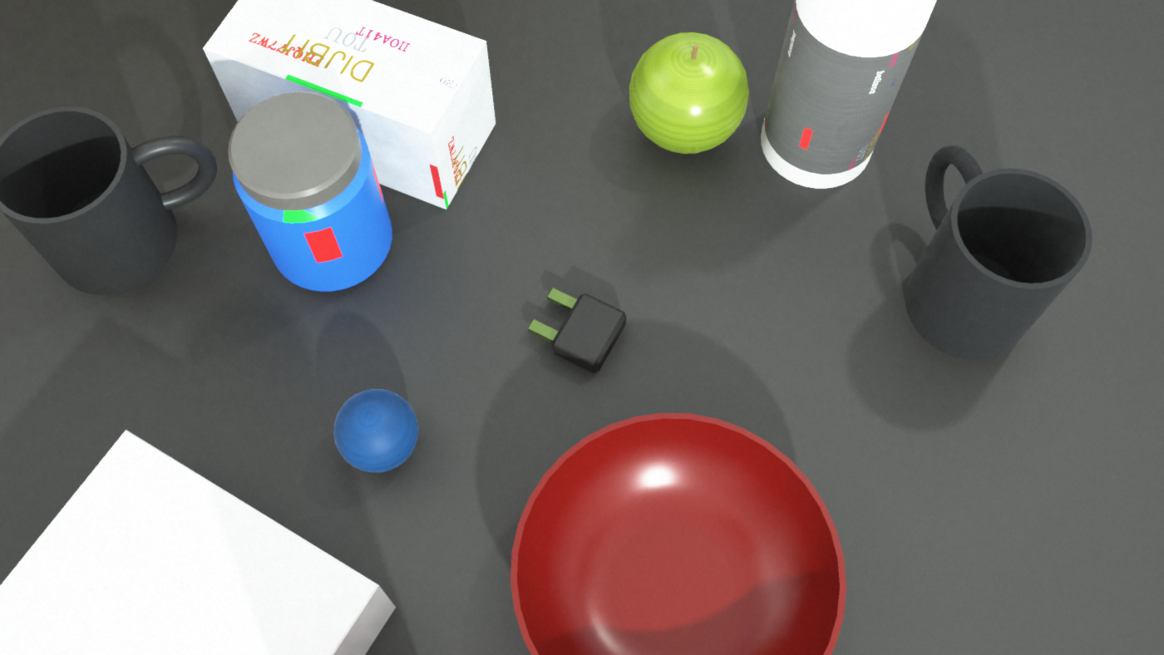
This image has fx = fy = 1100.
how about the spot at pixel (x=876, y=204), is it farther than 30 centimeters from the camera
Write 1 for yes and 0 for no.
1
What's the camera's distance to the jar @ (x=311, y=189)?
About 53.6 centimeters
the depth at the bowl @ (x=677, y=547)?
About 55.9 centimeters
Tell me how far it is between the jar @ (x=311, y=189) and the bowl @ (x=677, y=547).
About 25.4 centimeters
